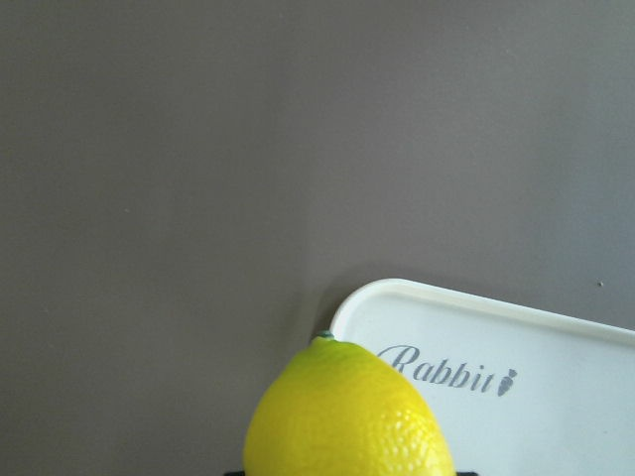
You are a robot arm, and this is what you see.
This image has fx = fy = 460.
1. camera distance: the spot at pixel x=67, y=270 less than the spot at pixel x=528, y=260?
yes
2. Compared with the spot at pixel x=486, y=188, is the spot at pixel x=2, y=149 closer to the camera?
yes
3. Tell me the distance from the camera to the spot at pixel x=64, y=310. I need it in mm. No need to be exact. Don't use digits.
two hundred thirty-three millimetres
